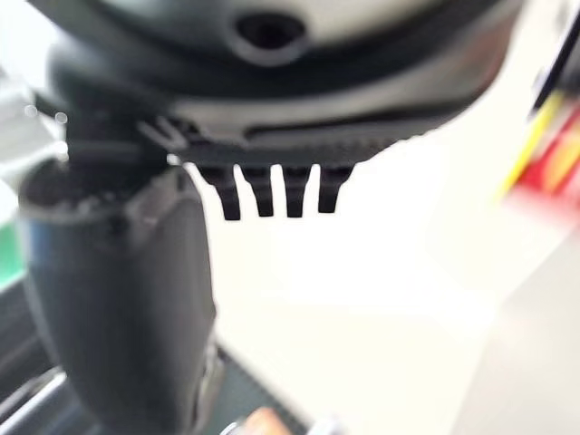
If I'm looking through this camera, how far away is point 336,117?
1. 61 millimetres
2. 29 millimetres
1
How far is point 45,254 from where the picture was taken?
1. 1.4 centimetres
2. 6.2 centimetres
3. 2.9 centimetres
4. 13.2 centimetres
2
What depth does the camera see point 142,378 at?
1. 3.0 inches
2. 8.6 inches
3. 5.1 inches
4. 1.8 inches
1
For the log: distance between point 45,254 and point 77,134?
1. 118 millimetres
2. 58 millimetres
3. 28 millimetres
3
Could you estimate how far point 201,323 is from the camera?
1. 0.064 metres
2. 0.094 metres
2
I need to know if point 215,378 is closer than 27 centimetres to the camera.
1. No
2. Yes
2
